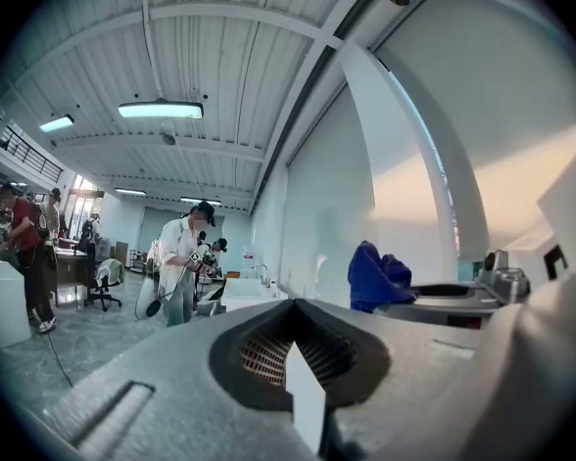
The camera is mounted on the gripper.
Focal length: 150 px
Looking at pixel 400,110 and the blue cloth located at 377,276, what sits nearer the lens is the blue cloth located at 377,276.
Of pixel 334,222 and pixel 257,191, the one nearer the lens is pixel 334,222.
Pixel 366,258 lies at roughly 104 millimeters from the camera.
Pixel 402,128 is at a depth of 363 millimeters.
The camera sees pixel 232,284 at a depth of 1508 millimeters.
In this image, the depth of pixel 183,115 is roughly 1249 millimeters.
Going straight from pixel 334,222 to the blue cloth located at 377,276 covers 903 millimeters.
